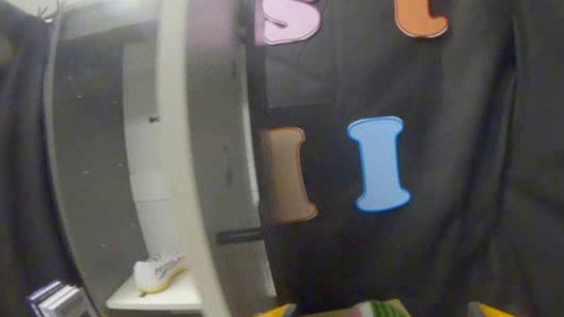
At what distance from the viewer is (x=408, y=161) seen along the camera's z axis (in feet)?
2.93

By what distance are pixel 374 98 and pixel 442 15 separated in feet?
1.08

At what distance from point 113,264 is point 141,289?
0.10 meters

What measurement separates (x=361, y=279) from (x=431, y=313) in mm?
285

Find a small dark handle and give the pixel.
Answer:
(239, 236)

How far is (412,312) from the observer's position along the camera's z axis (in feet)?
3.15

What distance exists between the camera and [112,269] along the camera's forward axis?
0.64m

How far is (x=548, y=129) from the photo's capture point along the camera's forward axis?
669mm

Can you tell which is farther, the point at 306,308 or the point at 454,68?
the point at 306,308

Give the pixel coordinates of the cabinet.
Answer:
(90, 201)

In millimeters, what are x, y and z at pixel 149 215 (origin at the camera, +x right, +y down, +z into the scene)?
(-345, 153, 835)

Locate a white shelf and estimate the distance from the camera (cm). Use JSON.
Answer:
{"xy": [159, 300], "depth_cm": 57.7}

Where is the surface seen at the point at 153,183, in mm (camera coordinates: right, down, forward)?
(-324, 64, 829)

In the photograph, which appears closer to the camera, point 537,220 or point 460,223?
point 537,220

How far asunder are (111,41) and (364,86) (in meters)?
0.66

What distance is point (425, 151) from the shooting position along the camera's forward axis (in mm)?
878

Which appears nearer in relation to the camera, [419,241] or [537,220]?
[537,220]

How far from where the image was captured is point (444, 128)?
84.6cm

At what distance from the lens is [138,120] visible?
0.82 meters

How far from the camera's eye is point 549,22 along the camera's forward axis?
0.62 m
